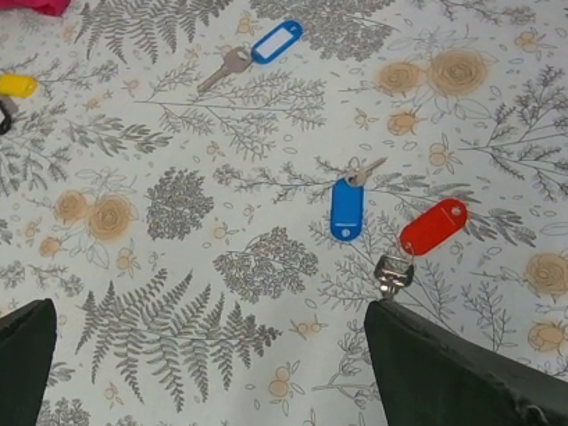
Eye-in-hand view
Input: When the red tag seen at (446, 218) is moved to the blue-tagged key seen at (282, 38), does it go right or left in the photo?
Output: left
Input: Vertically in the image, from the blue-tagged key to the red tag: up or down?
Output: down
